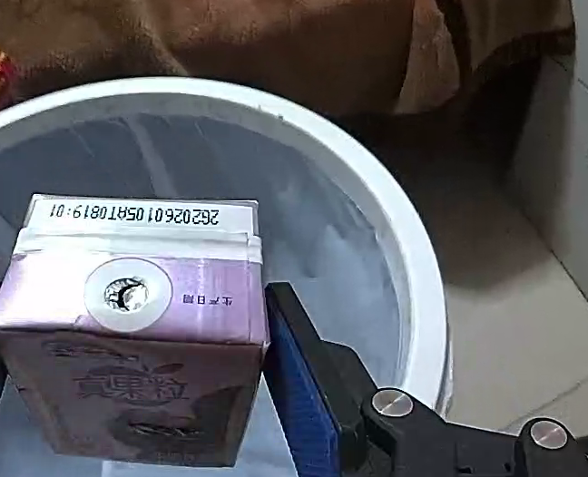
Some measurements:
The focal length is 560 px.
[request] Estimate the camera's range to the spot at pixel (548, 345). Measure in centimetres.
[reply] Approximately 73.8 centimetres.
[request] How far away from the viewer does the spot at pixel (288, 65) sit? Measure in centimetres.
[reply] Roughly 57.7 centimetres from the viewpoint.
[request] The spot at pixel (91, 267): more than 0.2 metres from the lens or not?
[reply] No
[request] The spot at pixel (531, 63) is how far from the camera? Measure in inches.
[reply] Close to 28.8 inches.
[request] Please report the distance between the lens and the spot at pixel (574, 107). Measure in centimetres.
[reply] The camera is 68.6 centimetres from the spot at pixel (574, 107).
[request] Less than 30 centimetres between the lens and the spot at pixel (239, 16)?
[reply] No
